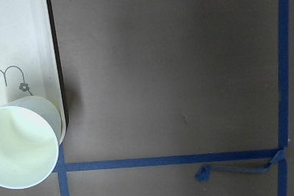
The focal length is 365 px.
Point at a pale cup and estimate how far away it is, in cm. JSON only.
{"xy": [16, 146], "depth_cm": 38.0}
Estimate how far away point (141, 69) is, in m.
0.377
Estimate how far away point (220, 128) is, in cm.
38.9
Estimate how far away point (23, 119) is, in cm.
39.2
